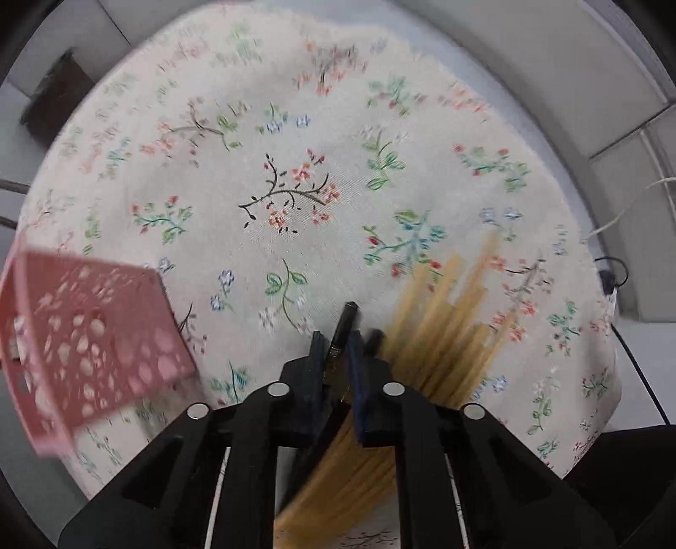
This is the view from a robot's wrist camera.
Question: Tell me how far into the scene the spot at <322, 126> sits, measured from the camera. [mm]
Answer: 174 mm

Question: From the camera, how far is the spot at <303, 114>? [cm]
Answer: 17.5 cm

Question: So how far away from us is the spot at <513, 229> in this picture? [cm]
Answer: 16.2 cm

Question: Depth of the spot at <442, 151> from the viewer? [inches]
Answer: 6.7 in

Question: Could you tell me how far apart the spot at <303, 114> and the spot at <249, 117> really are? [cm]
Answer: 4.3 cm

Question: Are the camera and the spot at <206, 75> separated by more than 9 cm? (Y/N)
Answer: Y

